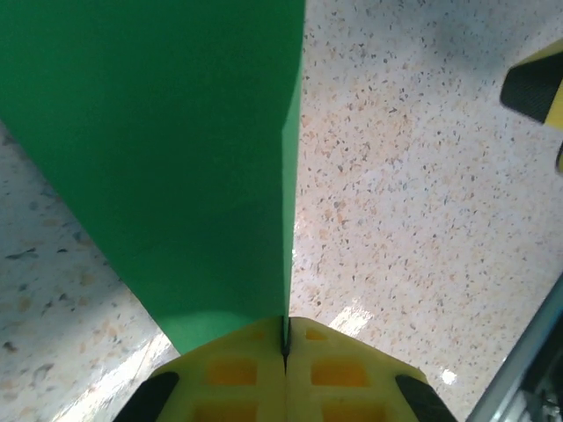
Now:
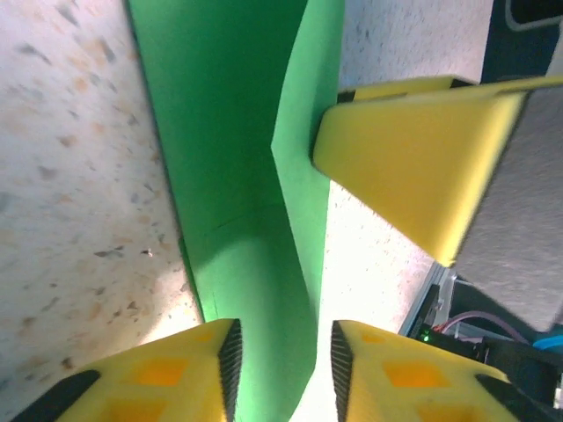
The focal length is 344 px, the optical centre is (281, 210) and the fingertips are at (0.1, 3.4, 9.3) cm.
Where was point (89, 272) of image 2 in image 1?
[5, 272]
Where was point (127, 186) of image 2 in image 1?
[22, 198]
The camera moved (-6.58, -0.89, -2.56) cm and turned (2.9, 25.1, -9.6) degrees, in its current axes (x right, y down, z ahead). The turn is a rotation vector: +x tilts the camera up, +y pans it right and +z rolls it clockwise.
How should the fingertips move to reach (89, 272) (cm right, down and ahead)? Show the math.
Same point in image 1: (5, 272)
Lens distortion: small
Without the rotation = (5, 272) rotated by (-2.9, -25.1, 9.6) degrees = (-445, 242)
Disparity in x = -445 - 89 = -534 px
Pixels from centre = -445 - 281 = -726 px
Depth = (focal length * move right - pixels from centre * move ahead) / disparity = (344 * (-6.58) - (-726) * (-2.56)) / (-534) = (-2263.52 - 1858.56) / (-534) = -4122.08 / (-534) = 7.7 cm
Right of the camera = (x - centre x) * depth / focal length = (89 - 281) * 7.7 / 344 = -4.3 cm
Down from the camera = (y - centre y) * depth / focal length = (272 - 210) * 7.7 / 344 = 1.4 cm
From the fingertips = (right, down, depth) - fingertips = (-4.3, 1.4, 7.7) - (0.1, 3.4, 9.3) = (-4.4, -2.0, -1.6) cm
Is that point where the fingertips would close? no
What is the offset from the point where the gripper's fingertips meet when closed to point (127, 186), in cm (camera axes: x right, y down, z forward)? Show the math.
Same point in image 1: (22, 198)
Lens distortion: small
Without the rotation = (22, 198) rotated by (-2.9, -25.1, 9.6) degrees = (-353, 122)
Disparity in x = -353 - 127 = -480 px
Pixels from centre = -353 - 281 = -634 px
Depth = (focal length * move right - pixels from centre * move ahead) / disparity = (344 * (-6.58) - (-634) * (-2.56)) / (-480) = (-2263.52 - 1623.04) / (-480) = -3886.56 / (-480) = 8.1 cm
Right of the camera = (x - centre x) * depth / focal length = (127 - 281) * 8.1 / 344 = -3.6 cm
Down from the camera = (y - centre y) * depth / focal length = (186 - 210) * 8.1 / 344 = -0.6 cm
From the fingertips = (right, down, depth) - fingertips = (-3.6, -0.6, 8.1) - (0.1, 3.4, 9.3) = (-3.7, -4.0, -1.2) cm
Is that point where the fingertips would close? no
